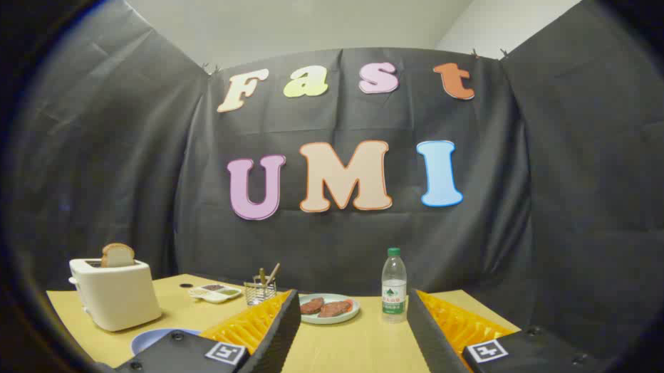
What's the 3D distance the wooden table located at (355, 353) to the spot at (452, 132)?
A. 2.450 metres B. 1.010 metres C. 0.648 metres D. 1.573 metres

B

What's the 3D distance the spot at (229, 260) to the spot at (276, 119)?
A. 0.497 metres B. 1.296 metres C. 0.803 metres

C

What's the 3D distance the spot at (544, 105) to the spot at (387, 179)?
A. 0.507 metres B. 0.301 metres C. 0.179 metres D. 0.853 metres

D

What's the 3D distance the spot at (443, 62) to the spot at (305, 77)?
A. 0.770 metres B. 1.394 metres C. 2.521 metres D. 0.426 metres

A

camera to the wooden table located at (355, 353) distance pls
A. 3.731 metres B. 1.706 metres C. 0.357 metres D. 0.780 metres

C

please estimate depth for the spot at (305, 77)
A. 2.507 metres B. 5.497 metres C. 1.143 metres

C

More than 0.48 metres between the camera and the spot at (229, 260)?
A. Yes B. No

A

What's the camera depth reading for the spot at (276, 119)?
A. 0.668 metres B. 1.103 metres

B

